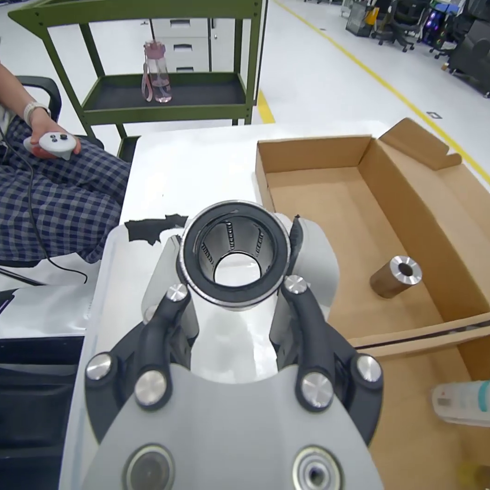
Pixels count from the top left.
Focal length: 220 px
What would you say the width of the short metal cylinder located at (395, 277) is? Report lengths in cm. Just the number. Answer: 4.0
Determine the length of the short metal cylinder located at (395, 277). Report lengths in cm. Just the number. Answer: 6.3
Depth reading at the short metal cylinder located at (395, 277)? Report lengths in cm. Just the number. Answer: 25.4
